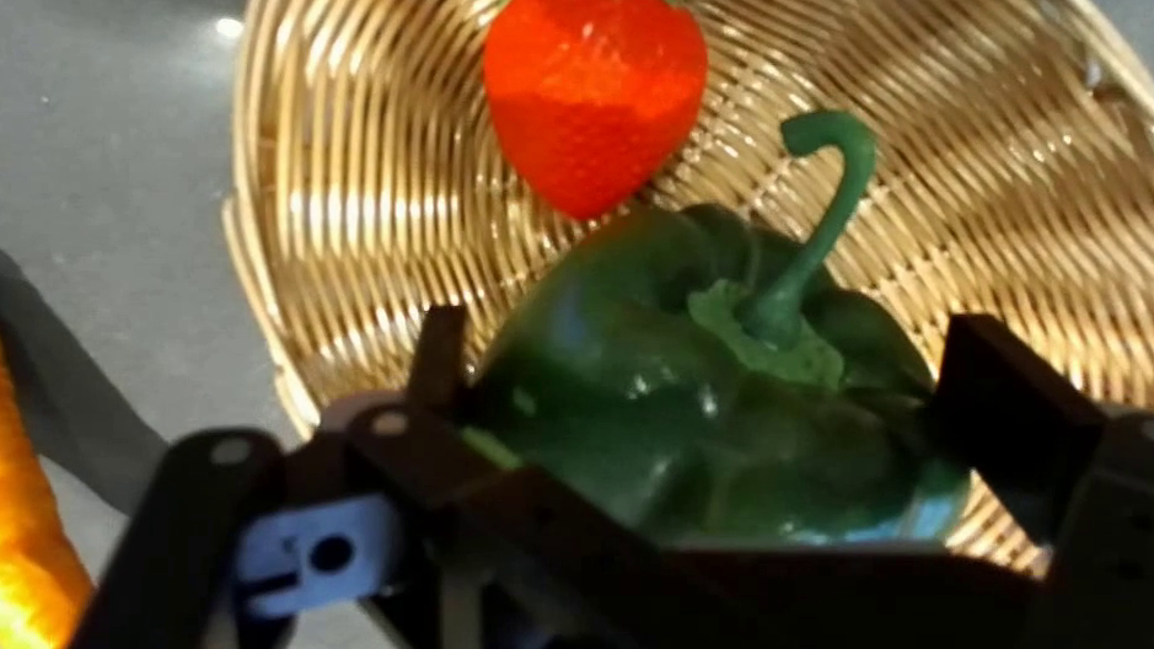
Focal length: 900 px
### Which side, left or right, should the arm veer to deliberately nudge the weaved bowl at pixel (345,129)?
left

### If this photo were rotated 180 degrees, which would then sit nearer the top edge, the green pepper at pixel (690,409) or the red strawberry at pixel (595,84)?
the green pepper

